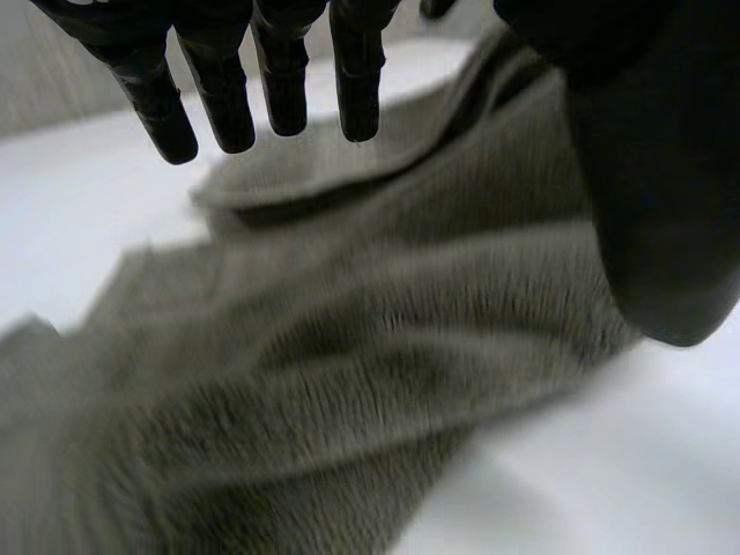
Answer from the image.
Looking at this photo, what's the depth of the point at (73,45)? 55.1 cm
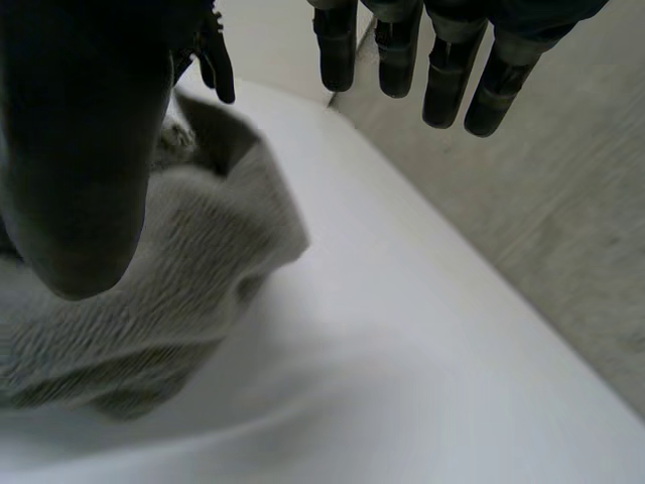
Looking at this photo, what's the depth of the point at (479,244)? 69.1 cm
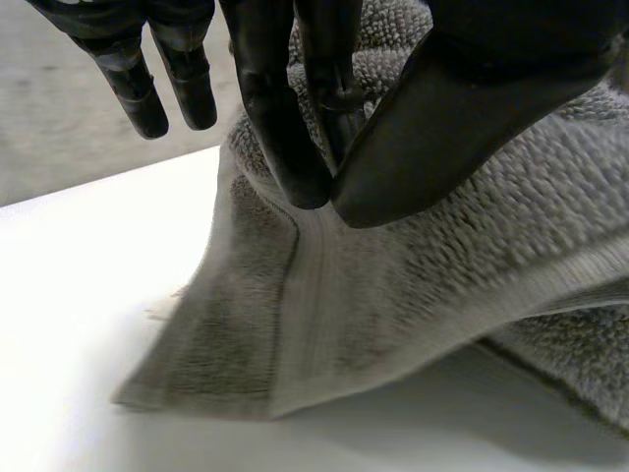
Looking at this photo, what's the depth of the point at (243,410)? 27.2 cm
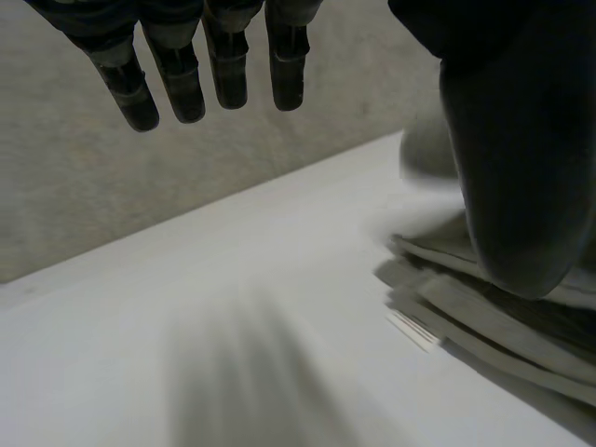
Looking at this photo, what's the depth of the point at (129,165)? 60.8 cm
